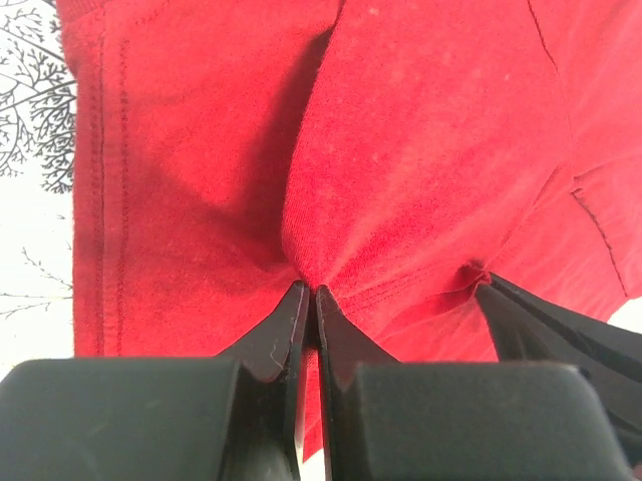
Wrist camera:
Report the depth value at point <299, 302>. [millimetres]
about 119 mm

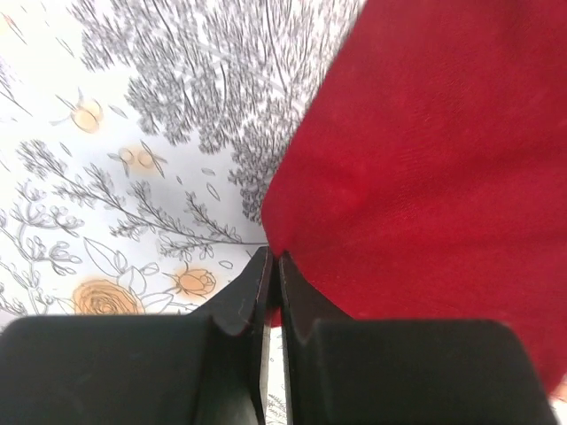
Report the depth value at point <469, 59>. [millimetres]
about 132 mm

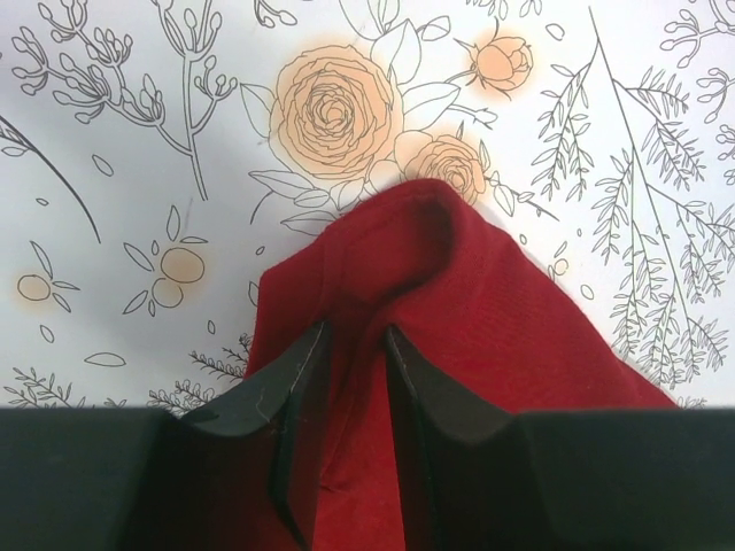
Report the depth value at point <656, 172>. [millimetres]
about 162 mm

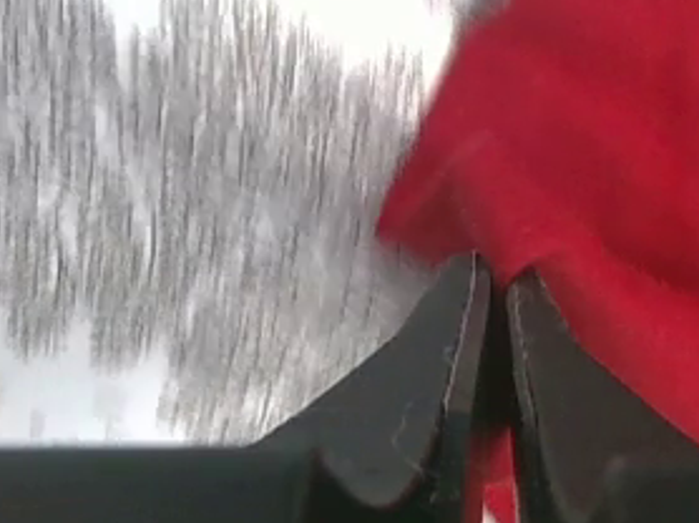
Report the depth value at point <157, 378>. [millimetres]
about 208 mm

